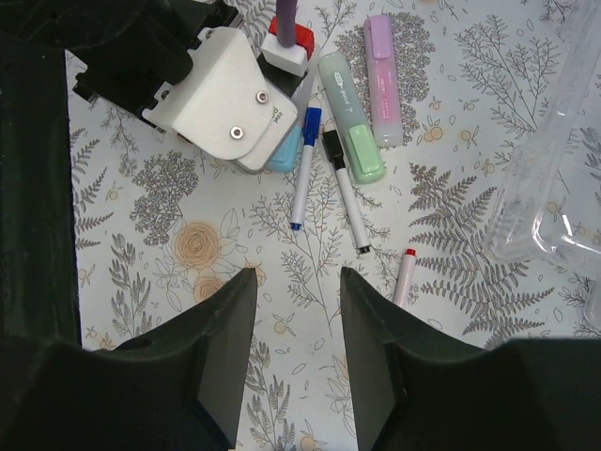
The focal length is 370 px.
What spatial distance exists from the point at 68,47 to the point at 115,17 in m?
0.017

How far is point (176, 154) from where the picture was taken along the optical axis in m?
0.328

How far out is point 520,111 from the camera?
306 mm

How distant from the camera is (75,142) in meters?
0.339

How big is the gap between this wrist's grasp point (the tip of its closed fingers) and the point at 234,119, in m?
0.074

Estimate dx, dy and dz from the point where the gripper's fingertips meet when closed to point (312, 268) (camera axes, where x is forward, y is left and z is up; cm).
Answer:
(15.1, -1.1, -1.2)

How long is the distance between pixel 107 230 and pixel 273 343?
0.175m

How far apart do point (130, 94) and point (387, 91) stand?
0.199 m

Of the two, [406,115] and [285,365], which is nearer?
[285,365]

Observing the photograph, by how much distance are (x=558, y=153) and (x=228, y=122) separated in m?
0.278

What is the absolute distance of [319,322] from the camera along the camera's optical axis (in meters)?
0.292

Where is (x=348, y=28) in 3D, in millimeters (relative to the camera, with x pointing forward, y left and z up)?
(333, -44, 183)

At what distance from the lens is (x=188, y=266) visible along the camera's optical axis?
0.310 meters

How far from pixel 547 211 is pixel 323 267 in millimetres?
183

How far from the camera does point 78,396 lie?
1.50 inches

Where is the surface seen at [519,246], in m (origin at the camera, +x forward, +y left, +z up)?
(0.288, -0.172, -0.013)

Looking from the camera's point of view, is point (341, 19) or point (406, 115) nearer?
point (406, 115)

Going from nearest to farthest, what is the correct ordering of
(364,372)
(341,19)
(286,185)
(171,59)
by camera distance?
(364,372)
(171,59)
(286,185)
(341,19)

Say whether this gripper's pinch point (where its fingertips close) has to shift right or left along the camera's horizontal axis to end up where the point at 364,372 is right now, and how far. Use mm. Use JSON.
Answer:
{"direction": "right", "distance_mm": 17}

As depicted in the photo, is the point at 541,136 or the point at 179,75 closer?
the point at 179,75

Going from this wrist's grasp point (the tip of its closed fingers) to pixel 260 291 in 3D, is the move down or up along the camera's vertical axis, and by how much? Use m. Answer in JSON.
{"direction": "down", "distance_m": 0.031}

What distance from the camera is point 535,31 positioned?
0.317 m

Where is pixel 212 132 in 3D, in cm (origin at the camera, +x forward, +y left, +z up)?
(16.0, 3.8, 4.2)

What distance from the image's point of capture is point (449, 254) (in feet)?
0.958

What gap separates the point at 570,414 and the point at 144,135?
359mm

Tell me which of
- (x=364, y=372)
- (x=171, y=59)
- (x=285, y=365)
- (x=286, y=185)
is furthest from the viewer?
(x=286, y=185)

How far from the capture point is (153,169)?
0.327m
